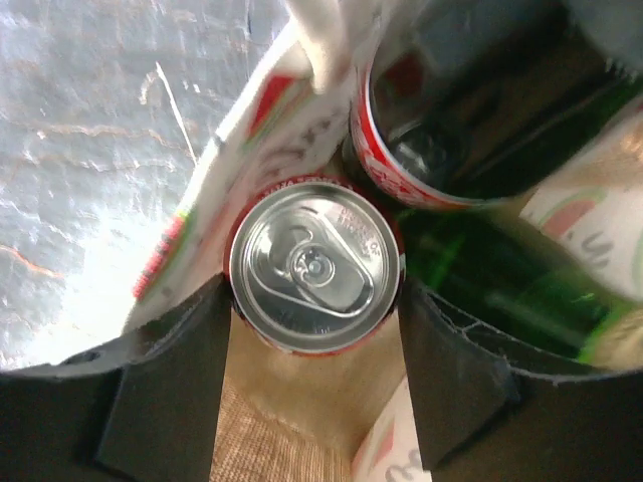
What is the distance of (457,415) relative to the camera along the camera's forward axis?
87mm

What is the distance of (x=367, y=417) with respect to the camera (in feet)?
0.828

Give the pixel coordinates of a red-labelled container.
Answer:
(402,191)

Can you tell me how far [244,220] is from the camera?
0.124m

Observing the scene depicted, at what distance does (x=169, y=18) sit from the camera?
0.779 feet

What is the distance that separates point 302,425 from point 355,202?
0.183 m

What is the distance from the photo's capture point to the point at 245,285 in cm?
12.6

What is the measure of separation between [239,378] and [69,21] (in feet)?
0.804

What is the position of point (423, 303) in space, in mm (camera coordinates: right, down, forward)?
(30, 18, 115)

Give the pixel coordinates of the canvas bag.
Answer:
(201, 216)

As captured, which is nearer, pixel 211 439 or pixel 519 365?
pixel 519 365

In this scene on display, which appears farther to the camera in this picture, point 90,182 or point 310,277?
point 90,182

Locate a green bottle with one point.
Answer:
(482, 276)

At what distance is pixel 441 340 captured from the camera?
0.098 meters

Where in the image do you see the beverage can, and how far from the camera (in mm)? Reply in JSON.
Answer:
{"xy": [313, 263], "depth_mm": 125}

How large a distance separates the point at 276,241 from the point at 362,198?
0.099 feet

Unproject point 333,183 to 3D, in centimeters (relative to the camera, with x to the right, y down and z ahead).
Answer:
(0.4, -1.9, 12.5)

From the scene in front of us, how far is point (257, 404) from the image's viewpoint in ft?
0.809

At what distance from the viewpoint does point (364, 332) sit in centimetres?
12.6

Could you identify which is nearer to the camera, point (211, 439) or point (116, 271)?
point (211, 439)

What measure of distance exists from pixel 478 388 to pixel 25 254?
11.29 inches
